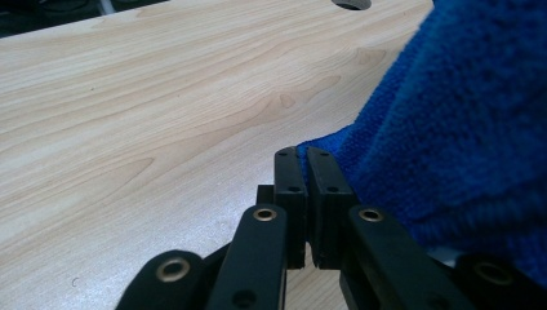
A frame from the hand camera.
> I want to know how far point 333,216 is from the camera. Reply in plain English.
The depth of point 333,216 is 7.8 cm.
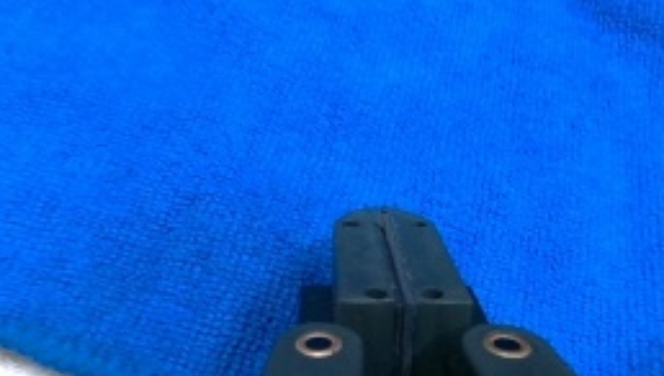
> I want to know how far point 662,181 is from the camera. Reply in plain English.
The depth of point 662,181 is 16.4 cm.
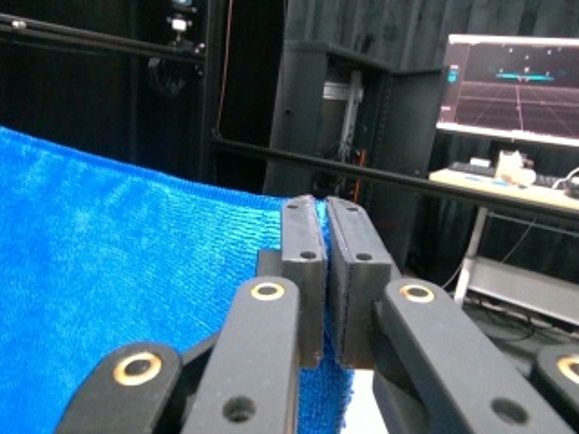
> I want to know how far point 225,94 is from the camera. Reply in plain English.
The depth of point 225,94 is 160.8 cm.
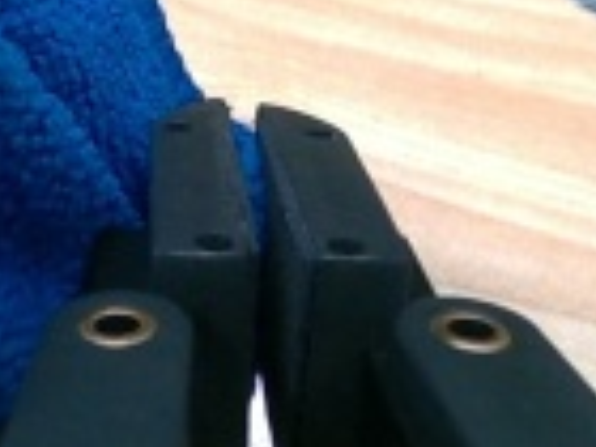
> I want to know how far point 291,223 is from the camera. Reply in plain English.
The depth of point 291,223 is 8.4 cm.
